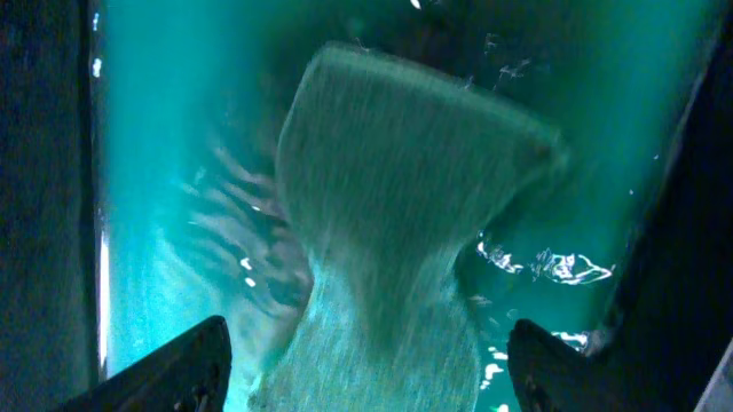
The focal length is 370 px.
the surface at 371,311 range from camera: 10.4 centimeters.
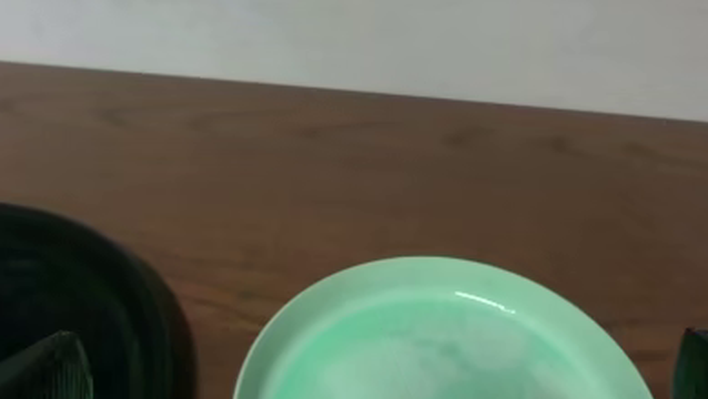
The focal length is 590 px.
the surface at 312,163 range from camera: 50.7 centimeters.
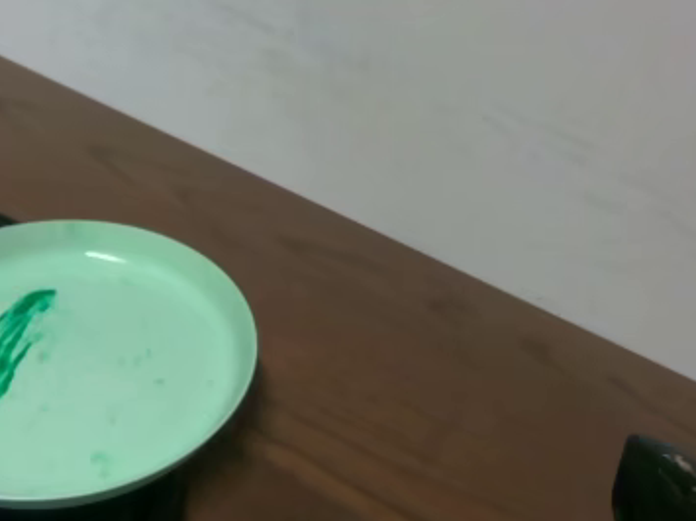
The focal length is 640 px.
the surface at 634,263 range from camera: 60.9 centimeters.
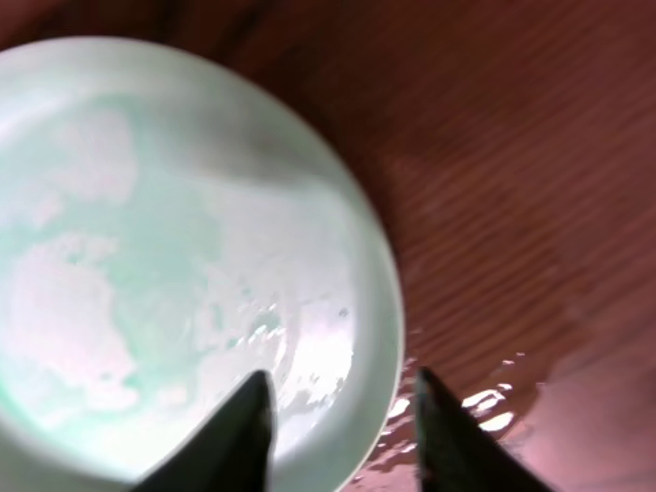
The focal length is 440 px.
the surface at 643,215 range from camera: 15.8 centimeters.
